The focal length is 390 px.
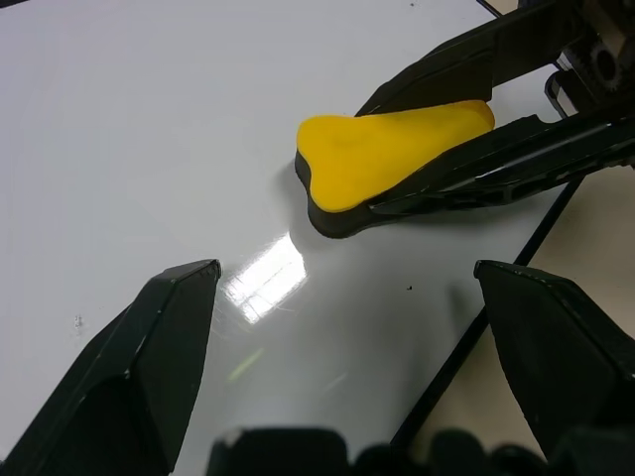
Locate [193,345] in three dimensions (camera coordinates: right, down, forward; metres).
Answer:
(-0.026, 0.022, 0.082)

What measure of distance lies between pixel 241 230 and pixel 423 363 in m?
0.069

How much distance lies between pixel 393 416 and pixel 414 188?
62 mm

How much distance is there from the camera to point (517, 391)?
83 mm

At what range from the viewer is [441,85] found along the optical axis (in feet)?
0.407

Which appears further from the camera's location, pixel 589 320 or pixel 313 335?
pixel 313 335

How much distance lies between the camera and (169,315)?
7.0 centimetres

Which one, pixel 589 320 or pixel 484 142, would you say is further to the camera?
pixel 484 142

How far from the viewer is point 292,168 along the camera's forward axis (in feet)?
0.457

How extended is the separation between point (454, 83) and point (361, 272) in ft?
0.222

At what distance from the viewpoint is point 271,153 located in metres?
0.140

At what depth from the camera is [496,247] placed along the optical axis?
135 mm

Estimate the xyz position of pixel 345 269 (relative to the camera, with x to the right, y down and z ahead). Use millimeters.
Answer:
(9, 10, 125)

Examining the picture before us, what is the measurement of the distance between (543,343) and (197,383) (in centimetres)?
7.1

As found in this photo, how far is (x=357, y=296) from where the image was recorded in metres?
0.121

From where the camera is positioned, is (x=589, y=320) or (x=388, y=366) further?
(x=388, y=366)

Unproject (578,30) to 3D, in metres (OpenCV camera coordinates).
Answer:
(0.074, -0.059, 0.109)

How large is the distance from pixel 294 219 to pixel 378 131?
4.0cm

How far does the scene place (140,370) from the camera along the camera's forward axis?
6.1 centimetres

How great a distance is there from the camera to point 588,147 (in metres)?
0.094

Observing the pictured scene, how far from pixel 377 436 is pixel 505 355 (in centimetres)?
3.9
